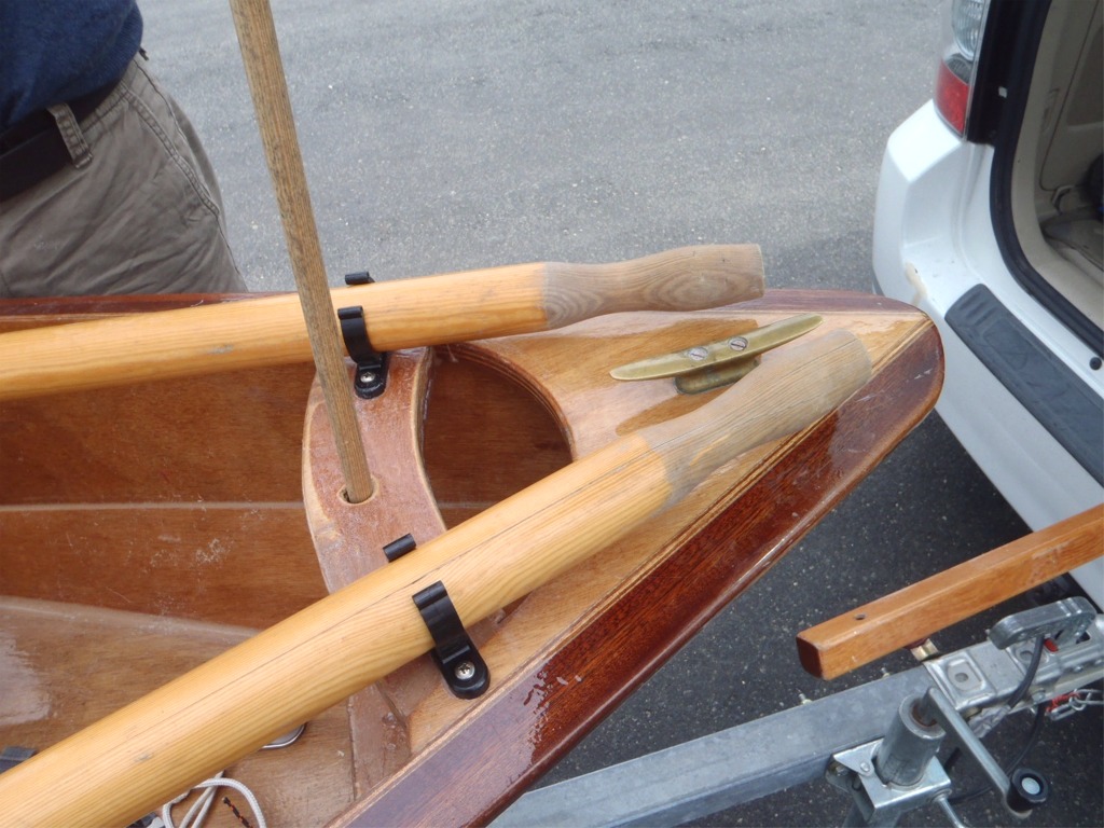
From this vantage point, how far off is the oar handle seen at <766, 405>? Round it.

81 cm.

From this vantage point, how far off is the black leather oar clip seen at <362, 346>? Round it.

91 cm.

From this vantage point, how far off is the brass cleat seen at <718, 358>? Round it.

89 cm.

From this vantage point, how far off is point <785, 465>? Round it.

88 cm.

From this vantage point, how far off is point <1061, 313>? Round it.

109 cm.

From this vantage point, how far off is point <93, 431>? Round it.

108 cm.

